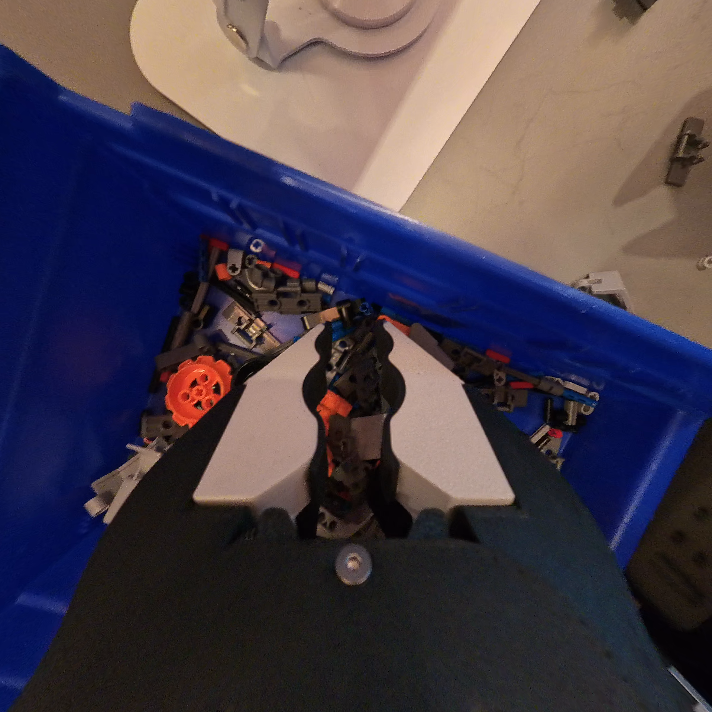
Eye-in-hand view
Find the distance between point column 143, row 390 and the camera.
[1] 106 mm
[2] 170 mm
2
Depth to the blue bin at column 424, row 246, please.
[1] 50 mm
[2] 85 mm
2
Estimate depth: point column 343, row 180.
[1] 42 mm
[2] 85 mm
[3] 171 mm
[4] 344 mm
3
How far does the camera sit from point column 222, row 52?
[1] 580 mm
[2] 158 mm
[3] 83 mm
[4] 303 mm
2
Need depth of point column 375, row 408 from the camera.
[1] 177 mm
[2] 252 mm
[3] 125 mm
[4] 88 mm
1
